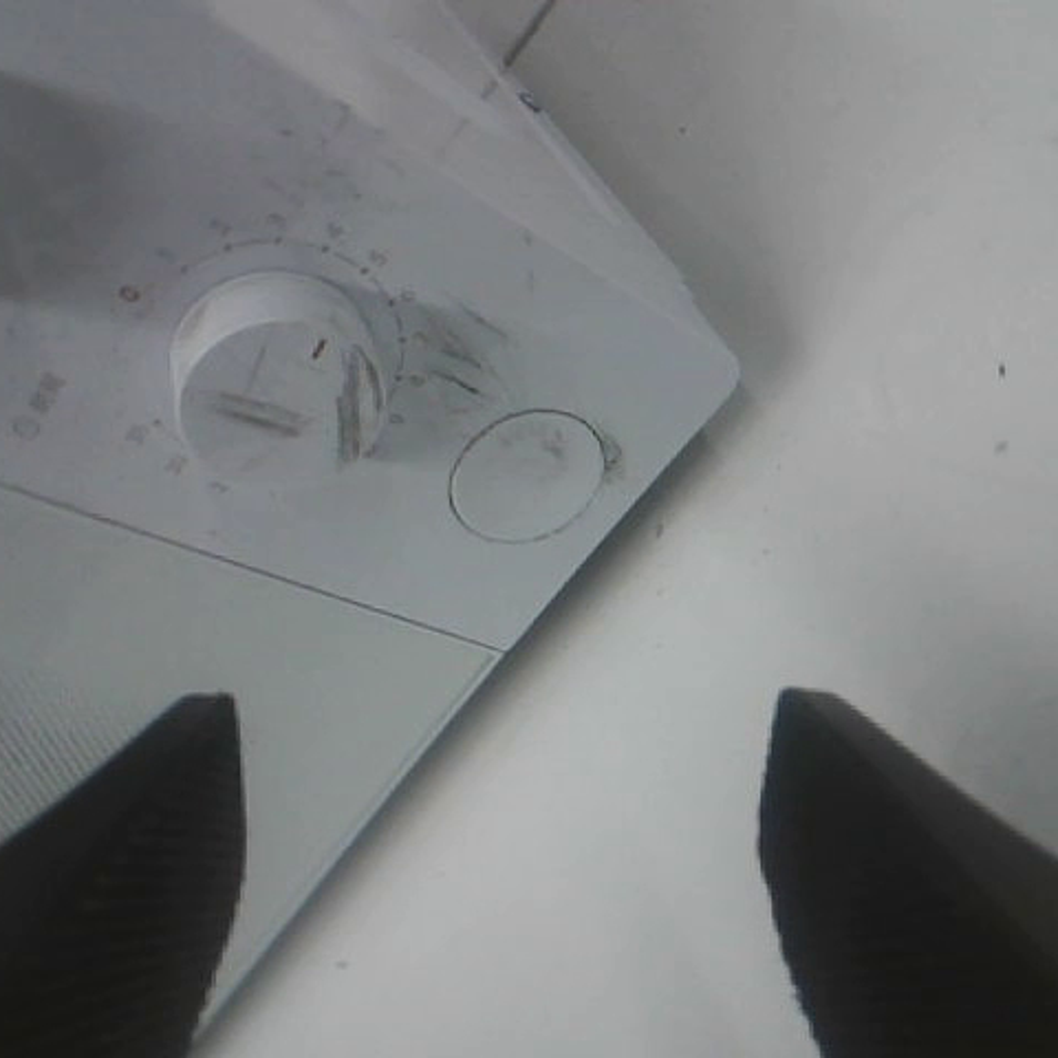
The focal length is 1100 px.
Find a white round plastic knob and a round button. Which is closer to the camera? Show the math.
White round plastic knob: pixel (285, 375), depth ≈ 18.9 cm
Round button: pixel (525, 479), depth ≈ 23.9 cm
Comparison: 18.9 < 23.9
Closer: white round plastic knob
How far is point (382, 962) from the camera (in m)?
0.297
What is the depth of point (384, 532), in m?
0.238
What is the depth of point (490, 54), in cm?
42.5
